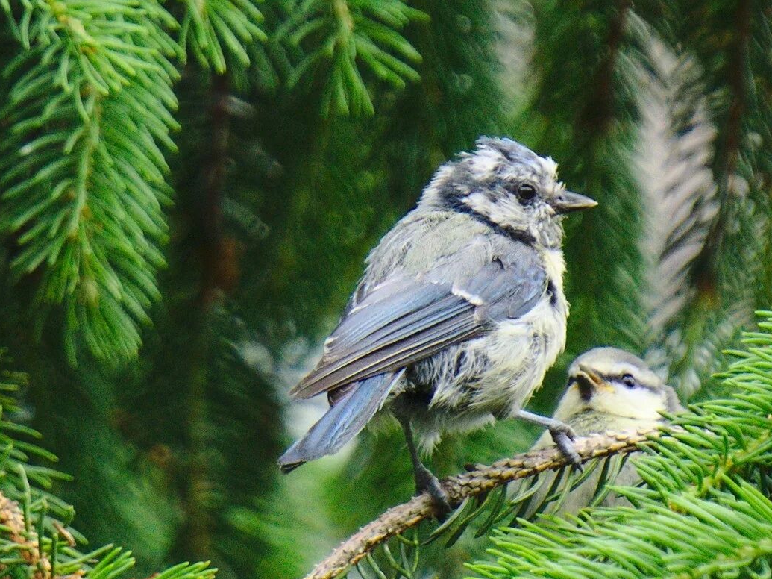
Relative to the camera, the blue tit seen at (450,311) sits at a depth of 58 centimetres.
